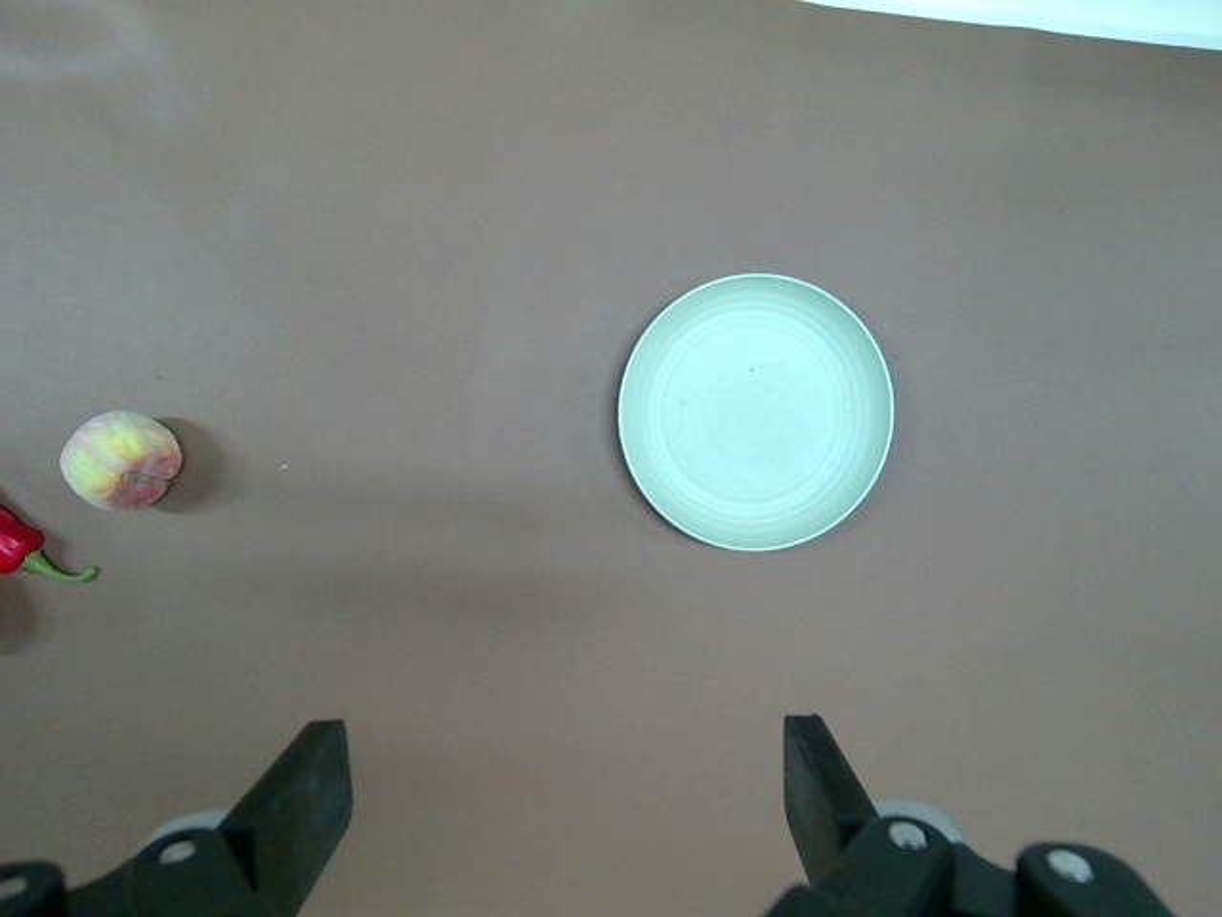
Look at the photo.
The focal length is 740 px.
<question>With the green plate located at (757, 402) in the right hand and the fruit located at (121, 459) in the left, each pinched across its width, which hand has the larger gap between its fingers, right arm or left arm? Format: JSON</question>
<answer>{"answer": "right arm"}</answer>
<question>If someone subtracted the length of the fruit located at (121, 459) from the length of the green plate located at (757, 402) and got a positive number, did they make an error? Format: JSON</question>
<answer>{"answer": "no"}</answer>
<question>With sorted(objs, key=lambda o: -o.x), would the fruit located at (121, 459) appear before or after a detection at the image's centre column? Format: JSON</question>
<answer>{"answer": "after"}</answer>
